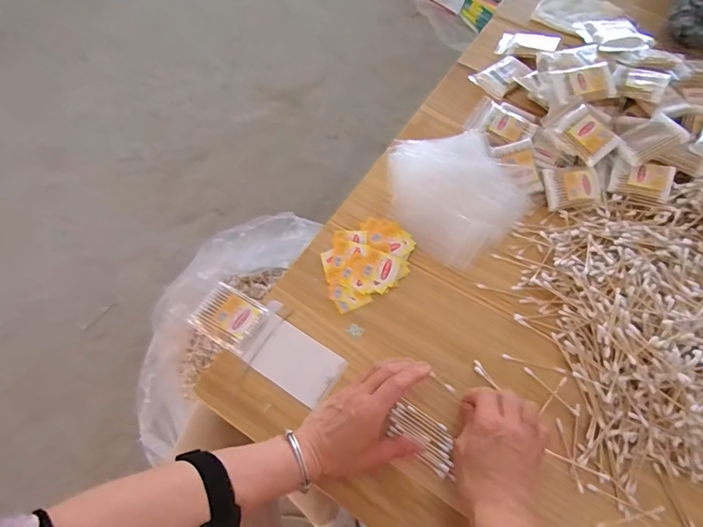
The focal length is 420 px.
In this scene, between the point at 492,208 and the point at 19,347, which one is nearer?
the point at 492,208

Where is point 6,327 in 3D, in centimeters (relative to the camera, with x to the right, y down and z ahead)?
(-85.2, 15.9, 108.0)

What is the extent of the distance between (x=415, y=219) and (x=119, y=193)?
37.38 inches

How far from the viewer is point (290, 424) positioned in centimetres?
44.8

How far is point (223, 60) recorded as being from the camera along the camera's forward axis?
142.2 cm

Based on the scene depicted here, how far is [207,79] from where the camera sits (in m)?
1.418

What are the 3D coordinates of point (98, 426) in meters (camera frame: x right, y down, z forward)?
(-0.537, 0.347, 0.919)

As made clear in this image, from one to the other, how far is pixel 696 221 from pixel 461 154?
30.1cm

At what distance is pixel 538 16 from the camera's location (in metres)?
0.705

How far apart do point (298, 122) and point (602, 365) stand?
1071mm

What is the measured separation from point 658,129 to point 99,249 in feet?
3.958

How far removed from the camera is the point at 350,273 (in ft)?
1.666

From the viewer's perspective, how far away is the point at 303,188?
4.038 feet

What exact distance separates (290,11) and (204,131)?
52.7cm

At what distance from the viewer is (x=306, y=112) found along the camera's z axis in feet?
4.210

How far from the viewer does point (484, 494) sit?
34.7cm

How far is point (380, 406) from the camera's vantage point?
38.8cm

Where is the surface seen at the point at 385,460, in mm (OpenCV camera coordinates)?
(34, 190, 401)

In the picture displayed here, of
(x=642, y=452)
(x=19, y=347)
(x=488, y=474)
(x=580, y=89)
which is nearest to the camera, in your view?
(x=488, y=474)

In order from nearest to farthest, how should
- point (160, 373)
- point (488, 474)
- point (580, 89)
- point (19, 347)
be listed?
point (488, 474) < point (580, 89) < point (160, 373) < point (19, 347)

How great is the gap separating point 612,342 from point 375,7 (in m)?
1.538

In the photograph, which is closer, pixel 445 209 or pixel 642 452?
pixel 642 452

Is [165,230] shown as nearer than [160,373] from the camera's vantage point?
No
